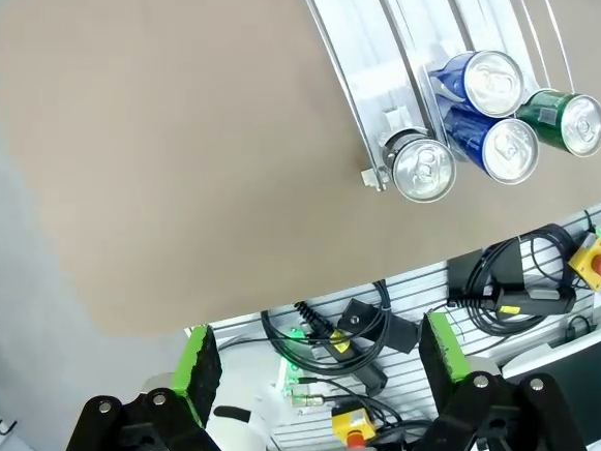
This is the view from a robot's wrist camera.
The camera is separated from the surface at (136, 73) by 40 cm.
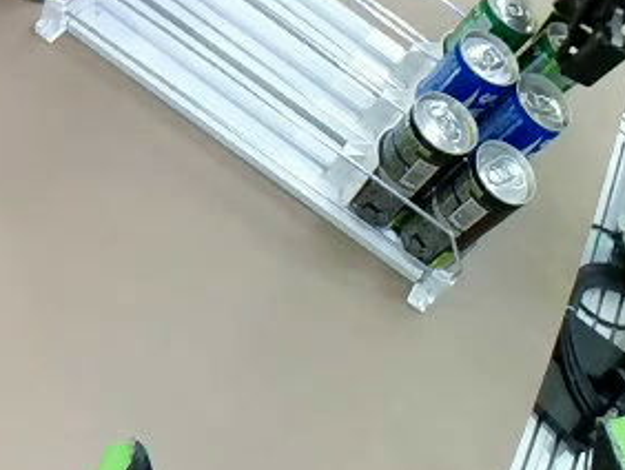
The camera is separated from the surface at (173, 442) by 50 cm.
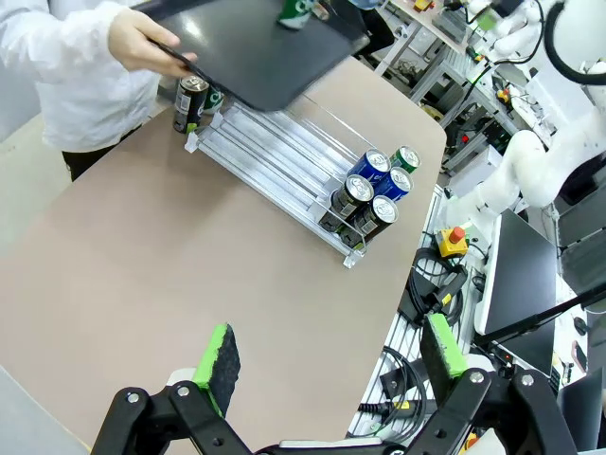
The camera is separated from the surface at (579, 212) by 292 cm.
